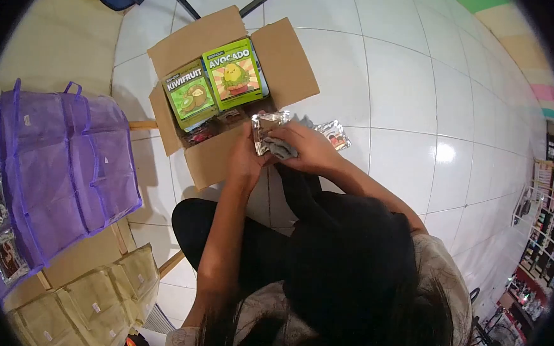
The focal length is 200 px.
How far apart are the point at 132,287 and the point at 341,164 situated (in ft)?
1.695

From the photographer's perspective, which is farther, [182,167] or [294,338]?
[182,167]

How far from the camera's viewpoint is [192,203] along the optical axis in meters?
0.457

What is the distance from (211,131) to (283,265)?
0.410 metres

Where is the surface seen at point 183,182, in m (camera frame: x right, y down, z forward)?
(-0.283, 0.026, 0.544)

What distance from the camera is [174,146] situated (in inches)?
17.51

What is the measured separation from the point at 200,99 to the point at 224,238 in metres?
0.322

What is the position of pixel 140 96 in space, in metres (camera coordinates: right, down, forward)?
(-0.441, -0.256, 0.483)

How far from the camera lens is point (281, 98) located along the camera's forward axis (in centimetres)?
39.5

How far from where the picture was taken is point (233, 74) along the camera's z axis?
0.391 metres

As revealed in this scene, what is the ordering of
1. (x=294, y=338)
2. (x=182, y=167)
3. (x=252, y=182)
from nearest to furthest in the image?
(x=294, y=338), (x=252, y=182), (x=182, y=167)

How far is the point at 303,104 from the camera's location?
1.667 feet

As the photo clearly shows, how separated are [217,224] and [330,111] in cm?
41.2

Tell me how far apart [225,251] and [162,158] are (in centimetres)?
38.4

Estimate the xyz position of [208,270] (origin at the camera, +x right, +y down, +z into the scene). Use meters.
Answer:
(-0.124, 0.176, 0.304)

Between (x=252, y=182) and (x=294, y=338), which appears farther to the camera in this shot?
(x=252, y=182)

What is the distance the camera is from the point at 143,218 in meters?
0.568

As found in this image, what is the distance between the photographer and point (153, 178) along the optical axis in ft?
1.758

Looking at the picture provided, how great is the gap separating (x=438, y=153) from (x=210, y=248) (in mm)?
763

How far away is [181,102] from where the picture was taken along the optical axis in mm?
410

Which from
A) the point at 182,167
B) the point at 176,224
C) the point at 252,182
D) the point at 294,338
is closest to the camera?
the point at 294,338

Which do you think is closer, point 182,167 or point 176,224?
point 176,224

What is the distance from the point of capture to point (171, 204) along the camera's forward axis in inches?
21.66
